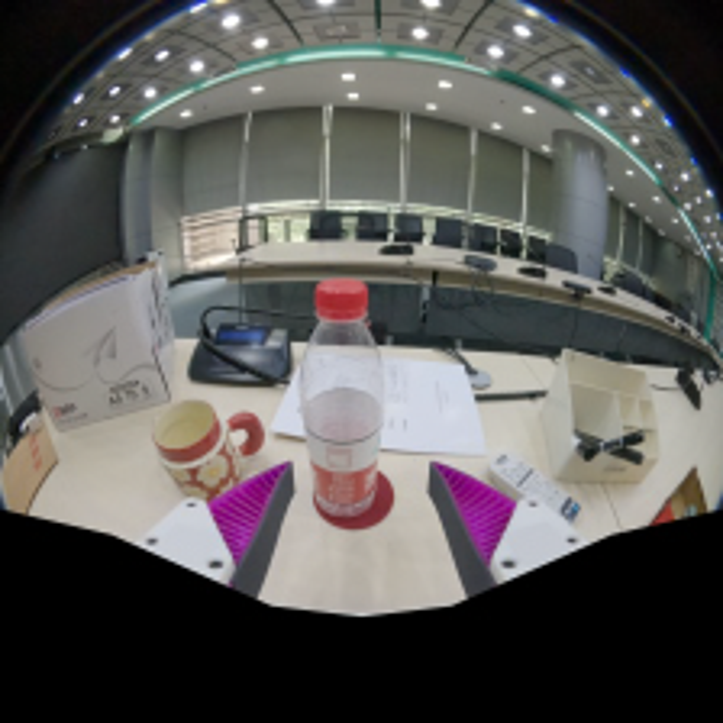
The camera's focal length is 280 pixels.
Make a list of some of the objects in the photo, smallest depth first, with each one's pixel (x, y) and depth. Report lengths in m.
1. clear plastic bottle: [340, 369], 0.167 m
2. floral ceramic mug: [192, 443], 0.218 m
3. white remote control: [511, 472], 0.281 m
4. red round coaster: [382, 495], 0.286 m
5. white paper sheet: [427, 405], 0.412 m
6. black office chair: [556, 256], 2.456 m
7. black office chair: [447, 230], 3.835 m
8. black office chair: [324, 227], 3.928 m
9. black office chair: [372, 227], 4.024 m
10. black office chair: [482, 237], 4.032 m
11. black office chair: [408, 227], 4.125 m
12. black office chair: [511, 243], 4.409 m
13. black office chair: [534, 246], 4.440 m

